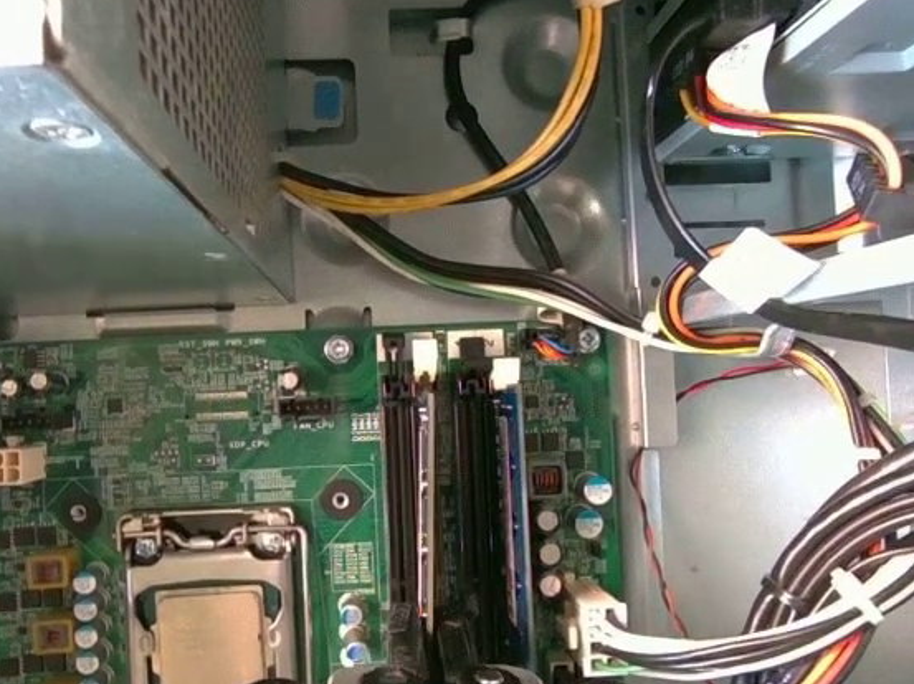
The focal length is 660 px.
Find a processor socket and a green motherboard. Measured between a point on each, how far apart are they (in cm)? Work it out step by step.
Processor socket: at (209, 641), depth ~ 18.2 cm
Green motherboard: at (227, 418), depth ~ 19.0 cm
Difference across the image ~ 6.2 cm
Depth difference = 19.0 - 18.2 = 0.8 cm
Total distance = sqrt(difference across the image**2 + depth difference**2) = sqrt(6.2**2 + 0.8**2) = 6.3 cm
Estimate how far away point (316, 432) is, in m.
0.19
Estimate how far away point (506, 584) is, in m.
0.17
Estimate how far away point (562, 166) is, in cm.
20.4
